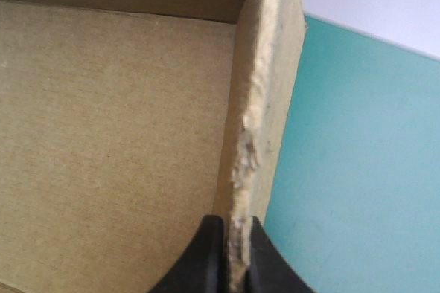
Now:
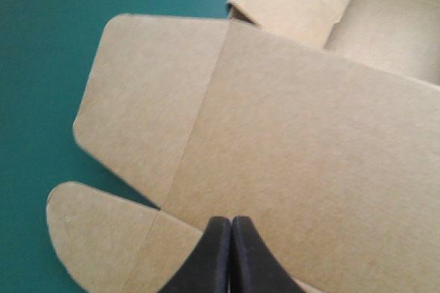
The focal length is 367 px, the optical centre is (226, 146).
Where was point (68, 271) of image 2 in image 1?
out of view
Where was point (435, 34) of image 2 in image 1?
out of view
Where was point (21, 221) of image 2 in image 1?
out of view
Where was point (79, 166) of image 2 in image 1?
out of view
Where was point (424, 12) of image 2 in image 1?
out of view
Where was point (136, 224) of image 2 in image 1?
out of view
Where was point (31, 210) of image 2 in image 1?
out of view
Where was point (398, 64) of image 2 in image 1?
out of view
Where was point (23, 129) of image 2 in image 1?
out of view
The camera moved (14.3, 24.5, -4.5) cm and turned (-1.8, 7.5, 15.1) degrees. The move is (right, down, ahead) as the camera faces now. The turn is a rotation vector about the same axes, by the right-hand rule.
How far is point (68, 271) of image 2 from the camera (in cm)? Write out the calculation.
In image 1: out of view, so can't triangulate
Depth by eye ≈ 34.3 cm
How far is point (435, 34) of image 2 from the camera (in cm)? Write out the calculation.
In image 1: out of view, so can't triangulate
Depth by eye ≈ 38.1 cm
